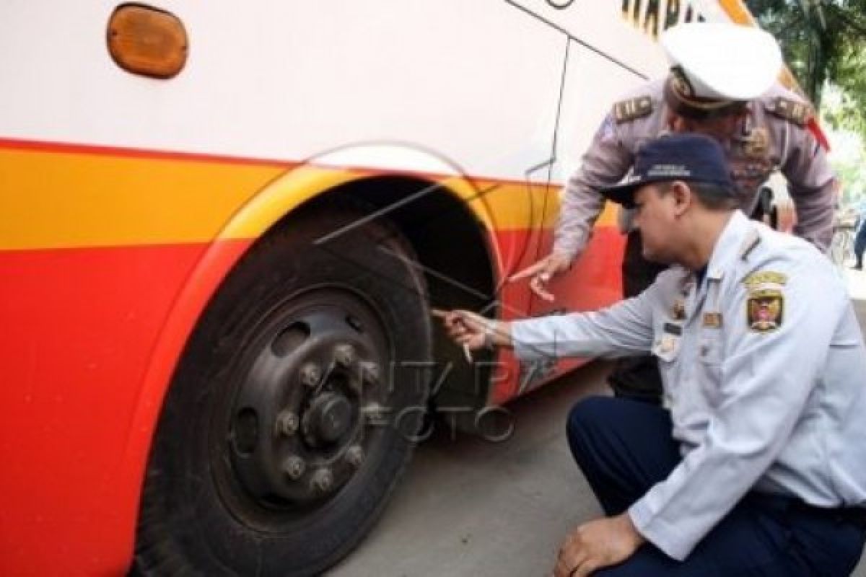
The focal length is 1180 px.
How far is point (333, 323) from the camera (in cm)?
232.8
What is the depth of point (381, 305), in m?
2.424
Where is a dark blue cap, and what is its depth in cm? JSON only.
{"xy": [675, 166], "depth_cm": 214.5}
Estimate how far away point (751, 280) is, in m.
2.083
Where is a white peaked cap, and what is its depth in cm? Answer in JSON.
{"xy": [724, 59], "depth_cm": 255.4}
